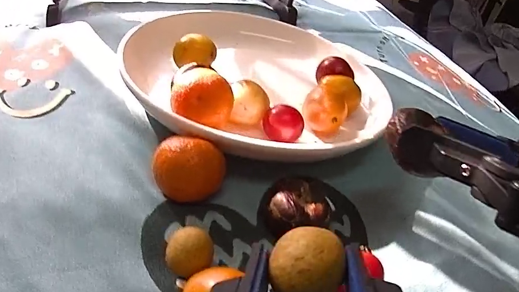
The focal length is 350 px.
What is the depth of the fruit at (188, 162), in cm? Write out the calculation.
True span: about 3.9 cm
Edge pixels: (188, 136), (188, 202)
Apparent span = 202 - 136 = 66 px
Depth = focal length * true span / apparent span = 350 * 3.9 / 66 = 20.7 cm
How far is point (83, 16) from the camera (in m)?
0.349
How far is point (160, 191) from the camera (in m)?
0.211
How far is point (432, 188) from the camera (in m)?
0.298
